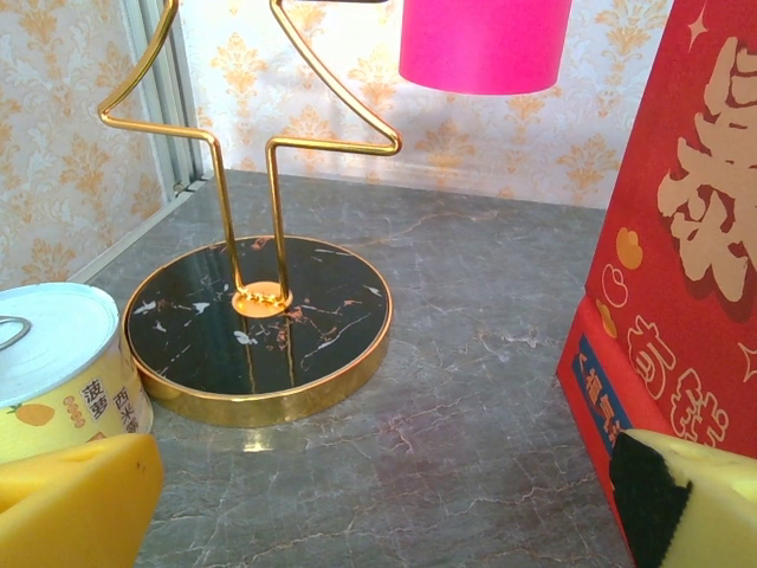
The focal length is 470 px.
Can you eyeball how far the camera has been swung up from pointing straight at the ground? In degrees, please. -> 55
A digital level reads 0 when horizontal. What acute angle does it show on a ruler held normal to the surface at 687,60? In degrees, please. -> 3
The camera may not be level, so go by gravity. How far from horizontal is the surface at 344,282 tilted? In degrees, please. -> 0
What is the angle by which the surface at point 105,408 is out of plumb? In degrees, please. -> 1
